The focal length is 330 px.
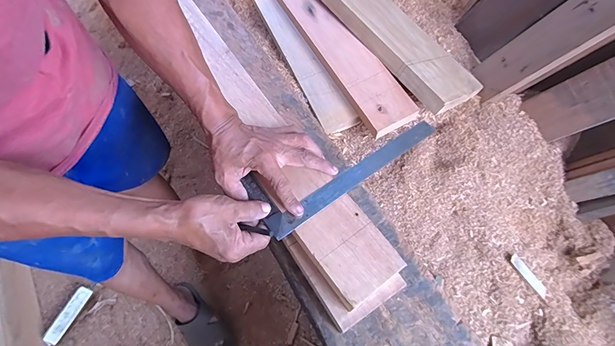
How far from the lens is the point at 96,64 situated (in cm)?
52.3

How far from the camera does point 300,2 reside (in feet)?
2.751

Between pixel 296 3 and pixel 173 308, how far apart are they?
0.897 m

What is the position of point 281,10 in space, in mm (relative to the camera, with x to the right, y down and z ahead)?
(-72, -441, 889)

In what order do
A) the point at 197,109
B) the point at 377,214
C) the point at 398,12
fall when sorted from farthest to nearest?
the point at 398,12
the point at 377,214
the point at 197,109

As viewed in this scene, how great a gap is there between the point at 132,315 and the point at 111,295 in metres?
0.090

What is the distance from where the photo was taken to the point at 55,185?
346 millimetres

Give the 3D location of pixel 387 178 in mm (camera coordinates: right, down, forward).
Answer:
(174, 13, 712)

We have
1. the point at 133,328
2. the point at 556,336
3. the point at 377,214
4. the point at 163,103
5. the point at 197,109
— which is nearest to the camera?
the point at 197,109

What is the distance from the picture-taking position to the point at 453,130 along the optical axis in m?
0.760

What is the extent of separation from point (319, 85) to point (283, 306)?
674 millimetres

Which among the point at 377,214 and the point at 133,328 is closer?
the point at 377,214

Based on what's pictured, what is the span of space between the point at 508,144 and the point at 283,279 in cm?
73.3

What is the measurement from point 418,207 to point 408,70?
0.966ft

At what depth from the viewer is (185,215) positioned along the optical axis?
0.369m

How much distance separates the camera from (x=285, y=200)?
42.9 centimetres

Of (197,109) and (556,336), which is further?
(556,336)

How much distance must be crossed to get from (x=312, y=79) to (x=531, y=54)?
0.475m

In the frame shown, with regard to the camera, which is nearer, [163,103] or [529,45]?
[529,45]

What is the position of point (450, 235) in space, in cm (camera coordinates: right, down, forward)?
(30.1, 13.1, 69.0)

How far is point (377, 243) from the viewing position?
0.427 meters

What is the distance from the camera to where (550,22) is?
676 millimetres

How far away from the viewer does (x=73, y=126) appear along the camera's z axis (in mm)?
483
